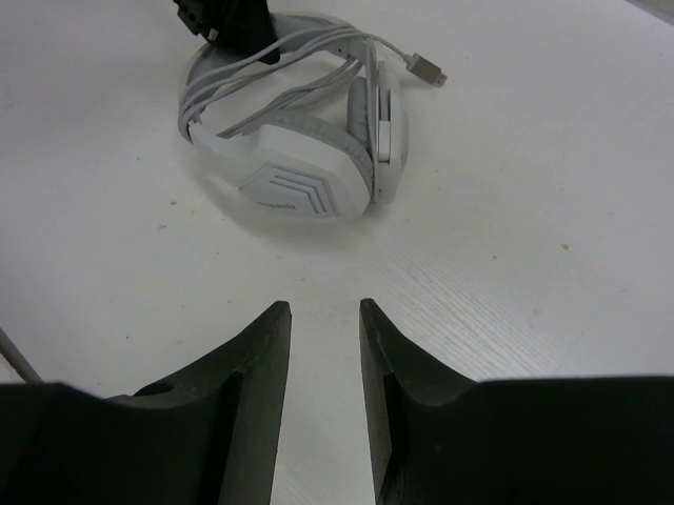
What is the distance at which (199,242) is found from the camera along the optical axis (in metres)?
0.418

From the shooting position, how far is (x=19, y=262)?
43.0 cm

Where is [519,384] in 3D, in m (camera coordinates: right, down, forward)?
(0.015, 0.010, 0.033)

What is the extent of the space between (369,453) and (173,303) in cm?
22.9

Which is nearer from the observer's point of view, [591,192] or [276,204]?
[276,204]

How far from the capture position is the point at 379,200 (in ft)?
1.278

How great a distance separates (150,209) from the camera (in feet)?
1.418

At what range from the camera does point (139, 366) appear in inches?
15.40

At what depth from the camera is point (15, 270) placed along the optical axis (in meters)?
0.428

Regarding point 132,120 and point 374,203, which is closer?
point 374,203

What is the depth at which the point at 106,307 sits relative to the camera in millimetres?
409

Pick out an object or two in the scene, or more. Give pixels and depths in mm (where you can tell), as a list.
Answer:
- cable plug [427, 71]
- headphones [305, 175]: 302 mm

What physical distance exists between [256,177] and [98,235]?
22.4 cm

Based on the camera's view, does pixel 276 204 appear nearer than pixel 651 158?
Yes

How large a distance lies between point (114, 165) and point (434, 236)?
34.9 cm

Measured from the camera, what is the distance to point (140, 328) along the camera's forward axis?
0.400 m

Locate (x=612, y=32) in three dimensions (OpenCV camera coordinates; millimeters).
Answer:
(291, -238, 438)

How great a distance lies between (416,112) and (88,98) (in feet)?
1.228
